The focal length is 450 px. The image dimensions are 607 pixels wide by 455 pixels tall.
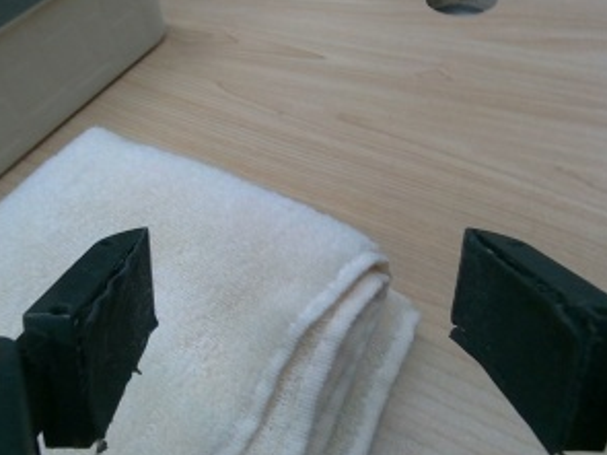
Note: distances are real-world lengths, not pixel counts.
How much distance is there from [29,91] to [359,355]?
0.789 ft

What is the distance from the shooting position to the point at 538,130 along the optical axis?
0.811ft

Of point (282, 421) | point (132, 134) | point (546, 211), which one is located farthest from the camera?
point (132, 134)

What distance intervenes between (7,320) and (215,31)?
27.7 centimetres

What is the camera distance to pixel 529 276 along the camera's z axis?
77 mm

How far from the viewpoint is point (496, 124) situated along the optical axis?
0.829 feet

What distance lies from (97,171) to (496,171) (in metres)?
0.187

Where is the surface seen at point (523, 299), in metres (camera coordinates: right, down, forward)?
(0.036, 0.012, 0.077)

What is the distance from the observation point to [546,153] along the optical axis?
0.236 meters

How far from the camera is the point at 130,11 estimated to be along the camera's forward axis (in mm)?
296

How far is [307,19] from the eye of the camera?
34.1 centimetres

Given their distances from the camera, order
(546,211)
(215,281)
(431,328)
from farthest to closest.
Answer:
1. (546,211)
2. (431,328)
3. (215,281)

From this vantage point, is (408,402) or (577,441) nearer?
(577,441)

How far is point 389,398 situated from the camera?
16.7 centimetres

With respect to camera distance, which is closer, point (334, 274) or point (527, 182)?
point (334, 274)

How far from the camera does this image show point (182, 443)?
4.72 inches

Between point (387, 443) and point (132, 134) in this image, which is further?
point (132, 134)

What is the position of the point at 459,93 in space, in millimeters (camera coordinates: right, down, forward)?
(91, -79, 271)

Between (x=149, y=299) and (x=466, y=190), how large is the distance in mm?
178

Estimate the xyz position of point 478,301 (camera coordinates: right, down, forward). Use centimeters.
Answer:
(3.3, 1.4, 8.8)

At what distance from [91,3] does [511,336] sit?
11.60 inches

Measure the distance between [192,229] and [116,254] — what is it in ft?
0.249

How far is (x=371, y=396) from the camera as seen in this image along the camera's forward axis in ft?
0.490
